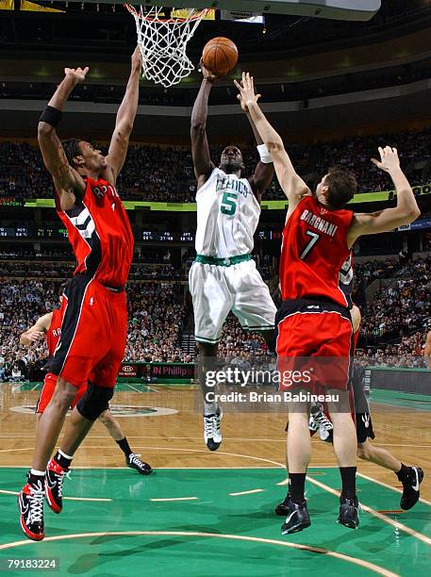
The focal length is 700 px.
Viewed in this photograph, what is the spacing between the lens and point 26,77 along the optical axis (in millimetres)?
35719

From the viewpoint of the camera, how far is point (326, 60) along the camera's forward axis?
35.2m

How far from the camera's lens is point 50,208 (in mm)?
36281

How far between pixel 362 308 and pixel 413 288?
2.75m

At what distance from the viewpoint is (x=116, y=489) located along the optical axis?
21.2 feet

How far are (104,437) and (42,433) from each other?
6502 mm

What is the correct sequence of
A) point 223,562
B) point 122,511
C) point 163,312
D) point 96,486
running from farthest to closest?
point 163,312
point 96,486
point 122,511
point 223,562

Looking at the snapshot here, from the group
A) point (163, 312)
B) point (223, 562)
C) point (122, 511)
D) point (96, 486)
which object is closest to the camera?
point (223, 562)

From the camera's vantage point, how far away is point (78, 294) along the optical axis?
15.3 ft

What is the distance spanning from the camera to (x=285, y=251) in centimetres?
471

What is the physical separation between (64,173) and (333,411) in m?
2.34

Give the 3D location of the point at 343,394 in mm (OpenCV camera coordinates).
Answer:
(836, 691, 4566)

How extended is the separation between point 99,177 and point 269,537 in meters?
2.81

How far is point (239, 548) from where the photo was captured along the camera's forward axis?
15.0 feet

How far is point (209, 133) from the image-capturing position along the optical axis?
127ft

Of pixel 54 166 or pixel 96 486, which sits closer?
pixel 54 166

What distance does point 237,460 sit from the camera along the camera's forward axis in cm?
838

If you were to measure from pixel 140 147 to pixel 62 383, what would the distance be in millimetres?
35434

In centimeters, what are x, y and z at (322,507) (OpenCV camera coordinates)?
(89, 183, 584)

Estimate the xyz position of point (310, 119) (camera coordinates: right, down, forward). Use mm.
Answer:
(5002, -8890, 36812)

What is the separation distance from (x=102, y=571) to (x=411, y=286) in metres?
27.1

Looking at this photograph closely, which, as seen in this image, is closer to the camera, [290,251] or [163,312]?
[290,251]
